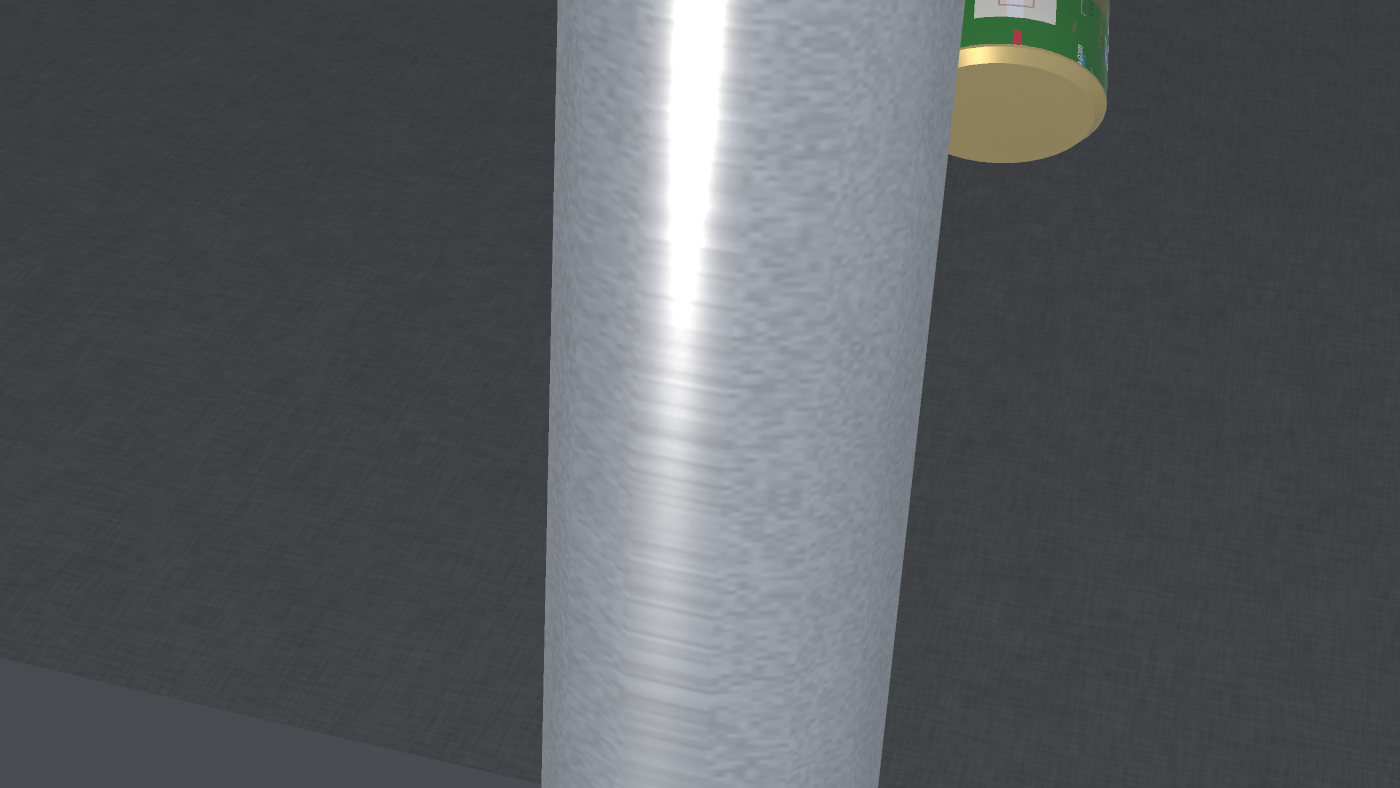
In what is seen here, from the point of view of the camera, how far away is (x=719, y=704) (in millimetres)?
266

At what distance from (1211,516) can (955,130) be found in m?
1.295

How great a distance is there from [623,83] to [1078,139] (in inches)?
20.82

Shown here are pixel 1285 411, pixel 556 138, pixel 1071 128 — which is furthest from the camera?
pixel 1285 411

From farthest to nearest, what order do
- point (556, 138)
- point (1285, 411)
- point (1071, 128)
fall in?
1. point (1285, 411)
2. point (1071, 128)
3. point (556, 138)

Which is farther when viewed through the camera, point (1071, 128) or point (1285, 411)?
point (1285, 411)

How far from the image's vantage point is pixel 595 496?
26.1 cm

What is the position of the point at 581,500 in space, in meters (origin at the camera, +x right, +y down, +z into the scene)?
(-0.015, 0.014, 0.263)

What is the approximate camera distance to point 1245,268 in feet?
7.513

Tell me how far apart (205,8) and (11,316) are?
2.322ft

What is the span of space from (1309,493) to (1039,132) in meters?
1.345

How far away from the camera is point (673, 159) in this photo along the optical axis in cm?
23.5

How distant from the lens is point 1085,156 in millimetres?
2476

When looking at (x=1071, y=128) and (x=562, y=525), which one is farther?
(x=1071, y=128)

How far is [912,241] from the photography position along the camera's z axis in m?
0.247

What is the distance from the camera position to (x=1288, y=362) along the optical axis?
2.153 metres

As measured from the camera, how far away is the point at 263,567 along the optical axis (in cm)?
189.3

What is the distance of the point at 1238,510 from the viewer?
6.453 ft

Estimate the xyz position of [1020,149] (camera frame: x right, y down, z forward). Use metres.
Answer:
(0.116, -0.089, 0.751)

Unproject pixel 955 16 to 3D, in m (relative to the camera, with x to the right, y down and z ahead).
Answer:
(0.030, -0.044, 0.240)

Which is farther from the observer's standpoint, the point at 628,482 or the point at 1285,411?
the point at 1285,411

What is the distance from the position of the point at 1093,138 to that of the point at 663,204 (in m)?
2.339

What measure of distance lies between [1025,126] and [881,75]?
51.6 centimetres
